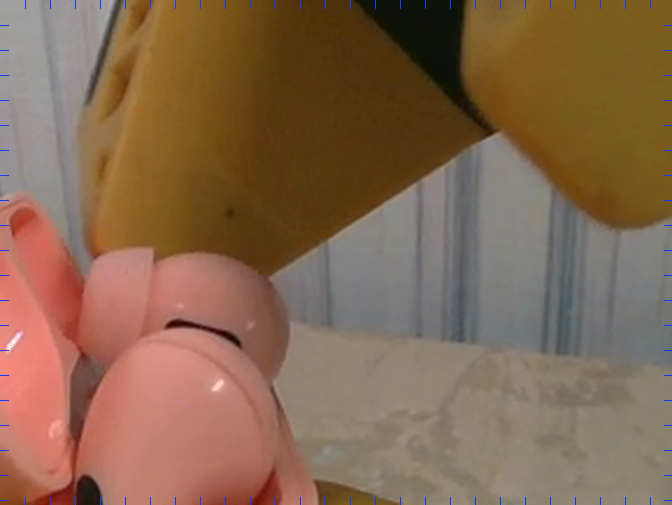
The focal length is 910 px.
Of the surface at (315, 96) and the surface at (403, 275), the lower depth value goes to the surface at (315, 96).
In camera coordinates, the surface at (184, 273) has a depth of 9.0 cm.
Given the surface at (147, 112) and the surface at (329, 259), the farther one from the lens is the surface at (329, 259).
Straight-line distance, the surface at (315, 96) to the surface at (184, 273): 4.3 cm.
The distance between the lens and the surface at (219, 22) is 11.7 cm.
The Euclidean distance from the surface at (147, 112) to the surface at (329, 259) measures 64.2 cm.
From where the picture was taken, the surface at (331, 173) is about 12.3 cm away.
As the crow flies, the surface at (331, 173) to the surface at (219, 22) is 2.5 cm.
